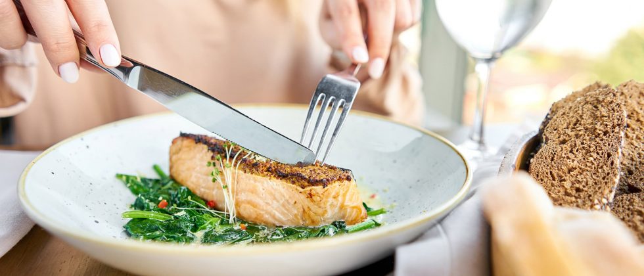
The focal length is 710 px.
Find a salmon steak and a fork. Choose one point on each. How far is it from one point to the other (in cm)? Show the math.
Salmon steak: pixel (264, 184), depth ≈ 45.9 cm
Fork: pixel (327, 96), depth ≈ 51.0 cm
Offset in the image plane ≈ 7.3 cm
Depth offset = 51.0 - 45.9 = 5.1 cm
Straight-line distance = √(offset in the image plane² + depth offset²) = √(7.3² + 5.1²) = 8.9 cm
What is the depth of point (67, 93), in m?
0.753
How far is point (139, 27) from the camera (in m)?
0.728
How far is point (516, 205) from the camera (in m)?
0.306
